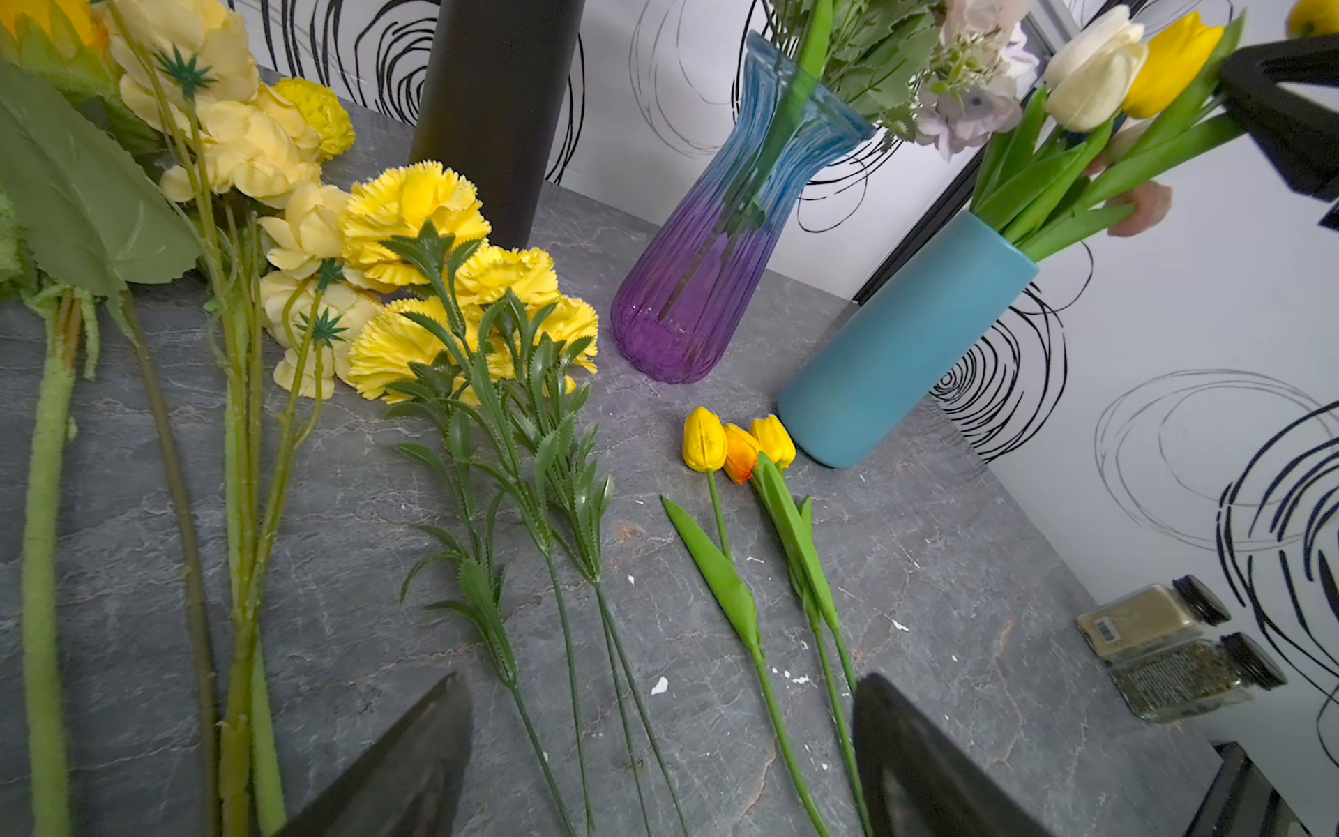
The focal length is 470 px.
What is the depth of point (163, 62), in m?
0.22
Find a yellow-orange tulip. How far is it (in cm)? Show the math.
Pixel: (704, 434)
Edge pixels: (704, 407), (704, 471)
Span in pixels = 471 - 407 = 64 px
Actual span ~ 4.5 cm
Depth = focal length * actual span / span in pixels = 470 * 4.5 / 64 = 33.0 cm
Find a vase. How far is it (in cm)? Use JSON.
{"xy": [681, 300], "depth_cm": 36.3}
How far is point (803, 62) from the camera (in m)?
0.27
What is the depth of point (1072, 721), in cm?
39.5
